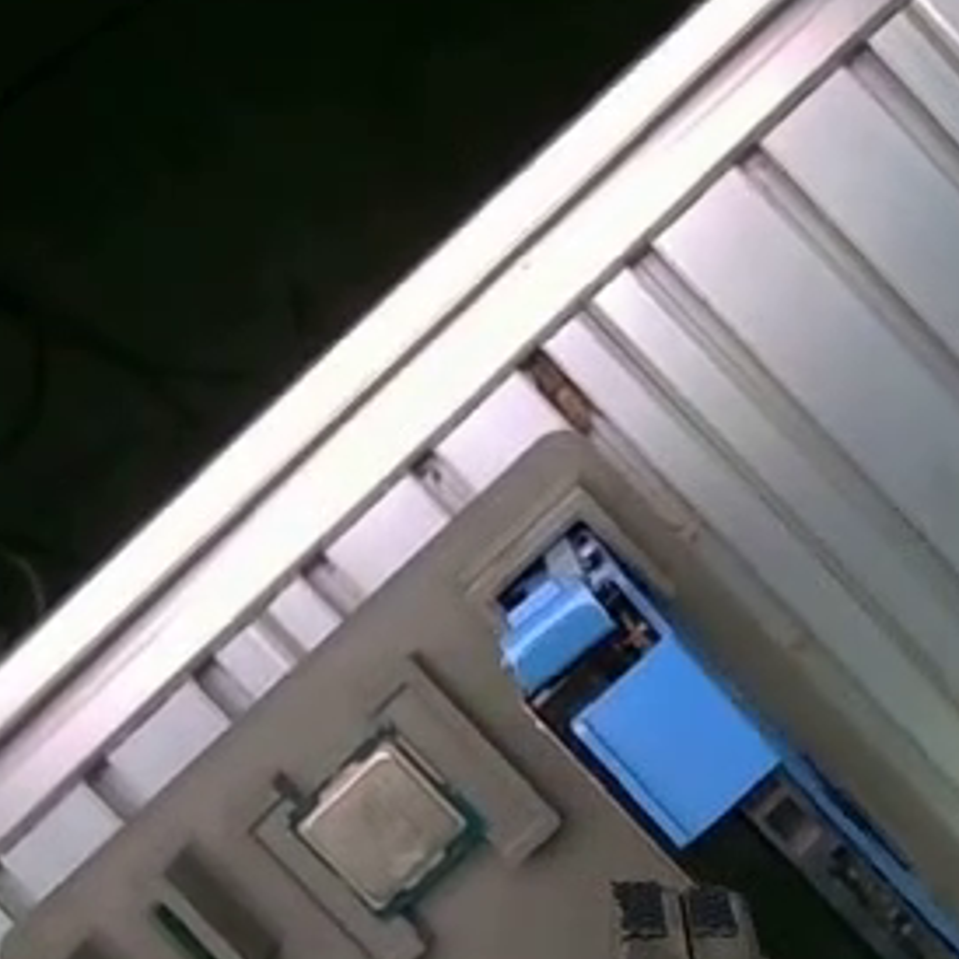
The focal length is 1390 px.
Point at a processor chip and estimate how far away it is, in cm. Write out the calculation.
Pixel: (376, 824)
Opposite edges: (336, 777), (432, 873)
Apparent size = sqrt((432 - 336)^2 + (873 - 777)^2) = 136 px
Actual size: about 3.5 cm
Depth = focal length * actual size / apparent size = 1390 * 3.5 / 136 = 35.8 cm
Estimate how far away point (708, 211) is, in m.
0.371
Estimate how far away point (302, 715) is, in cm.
35.9
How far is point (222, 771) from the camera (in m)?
0.358
